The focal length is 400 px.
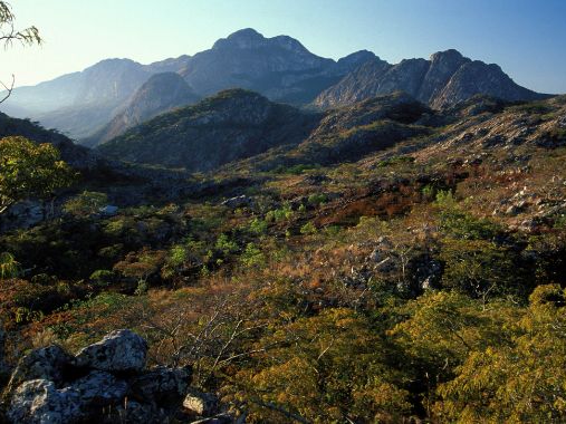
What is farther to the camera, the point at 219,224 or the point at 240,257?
the point at 219,224

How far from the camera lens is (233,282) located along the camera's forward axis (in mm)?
19948

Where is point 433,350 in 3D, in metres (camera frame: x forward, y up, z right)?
(8.45, -3.03, 3.29)

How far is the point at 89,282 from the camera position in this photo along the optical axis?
74.1 ft

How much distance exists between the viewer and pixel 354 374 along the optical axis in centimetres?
811

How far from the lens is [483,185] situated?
2990 cm

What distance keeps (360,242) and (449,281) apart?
674cm

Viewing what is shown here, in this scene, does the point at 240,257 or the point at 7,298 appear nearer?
the point at 7,298

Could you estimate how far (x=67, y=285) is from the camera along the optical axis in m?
21.0

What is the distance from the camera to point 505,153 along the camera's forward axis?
3767 cm

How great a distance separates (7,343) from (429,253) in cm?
1596

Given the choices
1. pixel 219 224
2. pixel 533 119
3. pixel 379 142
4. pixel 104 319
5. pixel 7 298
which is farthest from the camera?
pixel 379 142

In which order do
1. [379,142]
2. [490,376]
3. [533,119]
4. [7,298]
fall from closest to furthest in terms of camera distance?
1. [490,376]
2. [7,298]
3. [533,119]
4. [379,142]

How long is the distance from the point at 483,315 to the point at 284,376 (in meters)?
5.34

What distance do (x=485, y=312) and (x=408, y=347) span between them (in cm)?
261

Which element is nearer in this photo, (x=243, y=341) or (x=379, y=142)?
(x=243, y=341)

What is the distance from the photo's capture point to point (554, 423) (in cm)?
533

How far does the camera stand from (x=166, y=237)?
3031 centimetres

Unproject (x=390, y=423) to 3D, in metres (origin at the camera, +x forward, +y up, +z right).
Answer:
(6.92, -3.75, 1.91)

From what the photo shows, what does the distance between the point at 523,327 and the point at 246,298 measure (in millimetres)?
10980

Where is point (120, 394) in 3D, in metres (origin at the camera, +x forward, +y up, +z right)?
(6.89, -3.08, -2.74)

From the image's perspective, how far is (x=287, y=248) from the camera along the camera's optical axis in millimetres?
24813

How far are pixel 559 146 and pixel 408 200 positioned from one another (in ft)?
61.2
